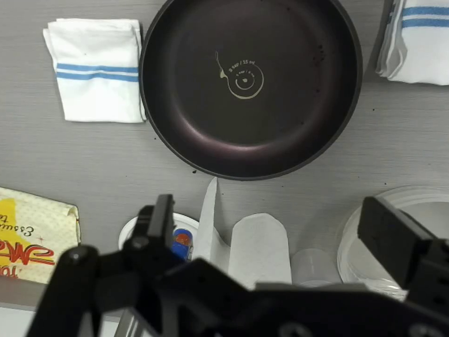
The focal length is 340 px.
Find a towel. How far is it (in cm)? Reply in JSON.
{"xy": [93, 46], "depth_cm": 54.4}
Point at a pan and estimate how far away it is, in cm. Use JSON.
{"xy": [251, 62], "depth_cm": 51.6}
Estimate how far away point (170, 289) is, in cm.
9.4
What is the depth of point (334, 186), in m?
0.603
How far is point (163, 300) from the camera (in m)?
0.099
